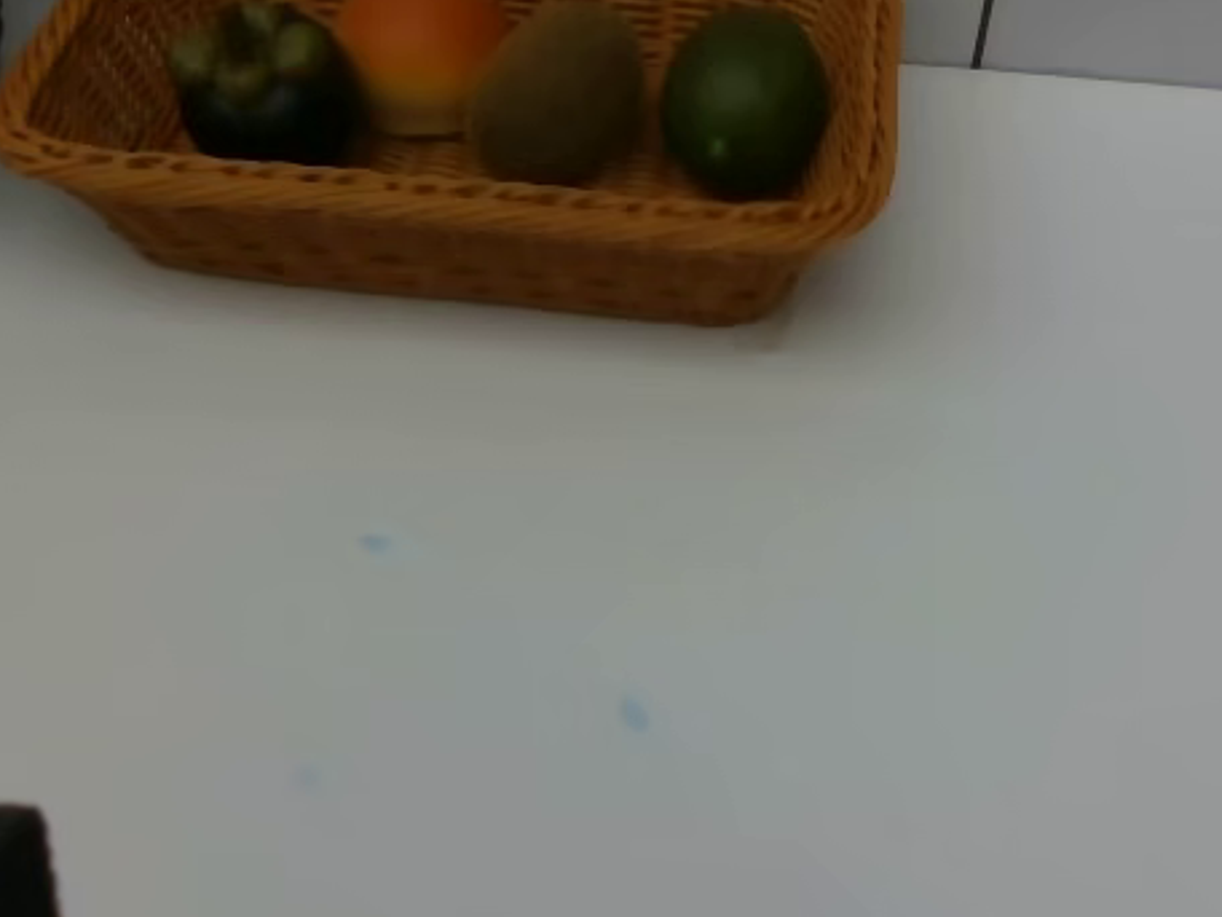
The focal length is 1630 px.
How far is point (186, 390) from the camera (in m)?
0.547
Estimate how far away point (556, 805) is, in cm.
44.3
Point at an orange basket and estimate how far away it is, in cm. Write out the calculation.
Pixel: (416, 223)
Edge pixels: (19, 60), (893, 131)
Span in pixels = sqrt((893 - 19)^2 + (131 - 60)^2) = 877 px
Physical span: about 29.5 cm
Distance from the camera = focal length * physical span / span in pixels = 1630 * 29.5 / 877 = 54.8 cm
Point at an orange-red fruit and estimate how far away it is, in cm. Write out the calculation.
Pixel: (422, 30)
Edge pixels: (341, 10), (478, 77)
Span in pixels = sqrt((478 - 341)^2 + (77 - 10)^2) = 153 px
Physical span: about 5.7 cm
Distance from the camera = focal length * physical span / span in pixels = 1630 * 5.7 / 153 = 60.7 cm
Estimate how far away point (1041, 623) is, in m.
0.491
